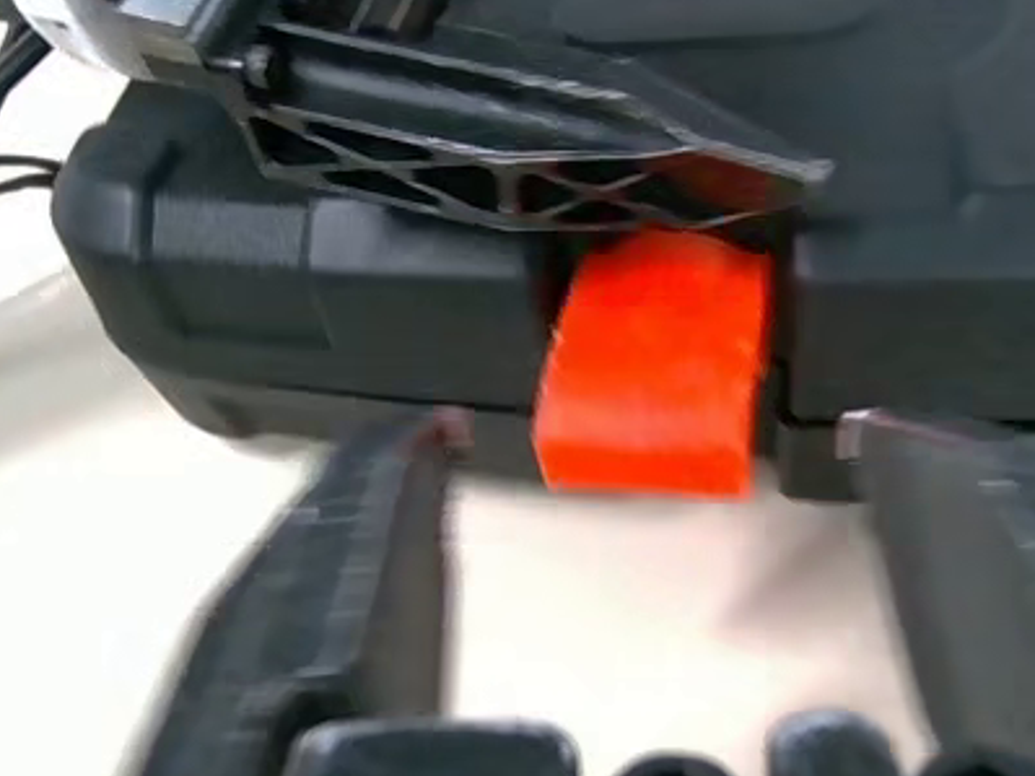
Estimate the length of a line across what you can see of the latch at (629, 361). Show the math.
Physical size ≈ 3.1 cm
Edge pixels: (545, 355), (765, 373)
Size in pixels = √((765 - 545)² + (373 - 355)²) = 221 px
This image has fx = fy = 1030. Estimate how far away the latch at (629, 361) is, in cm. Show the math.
Depth = focal length · physical size / size in pixels = 1030 · 3.1 / 221 = 14.4 cm
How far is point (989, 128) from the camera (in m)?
0.144
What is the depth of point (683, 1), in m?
0.168
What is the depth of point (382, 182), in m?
0.144
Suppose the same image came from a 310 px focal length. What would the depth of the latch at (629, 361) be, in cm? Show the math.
Depth = focal length · physical size / size in pixels = 310 · 3.1 / 221 = 4.3 cm
